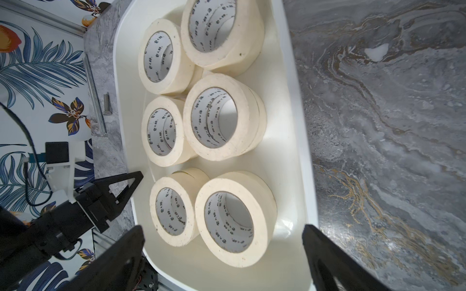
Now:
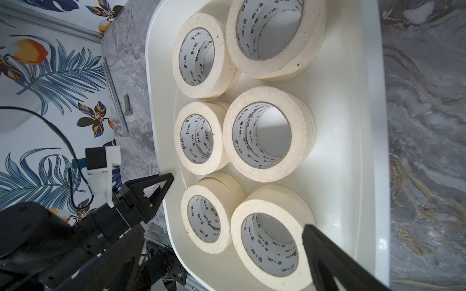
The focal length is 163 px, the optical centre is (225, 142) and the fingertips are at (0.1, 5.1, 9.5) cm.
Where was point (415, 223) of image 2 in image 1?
[369, 239]
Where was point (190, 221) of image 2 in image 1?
[159, 217]
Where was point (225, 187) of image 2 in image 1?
[192, 177]
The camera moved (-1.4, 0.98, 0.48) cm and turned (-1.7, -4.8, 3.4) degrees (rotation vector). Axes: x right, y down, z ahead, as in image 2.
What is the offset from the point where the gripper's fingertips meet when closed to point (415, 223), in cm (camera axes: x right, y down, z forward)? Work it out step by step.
Match in image 1: (369, 239)
Lens distortion: small
Corrected for the turn = (369, 239) rotated by (1.7, 4.8, -3.4) degrees = (398, 231)
Disparity in x = 398 - 415 = -17 px
Pixels from centre = 398 - 225 = 173 px
Depth = (focal length * move right - pixels from centre * move ahead) / disparity = (163 * (-1.4) - 173 * 0.48) / (-17) = (-228.2 - 83.04) / (-17) = -311.24 / (-17) = 18.3 cm
Right of the camera ~ 21.4 cm
Down from the camera ~ 8.5 cm
From the fingertips = (right, down, depth) - fingertips = (21.4, 8.5, 18.3) - (0.1, 5.1, 9.5) = (21.3, 3.4, 8.8) cm
Between the fingers? no
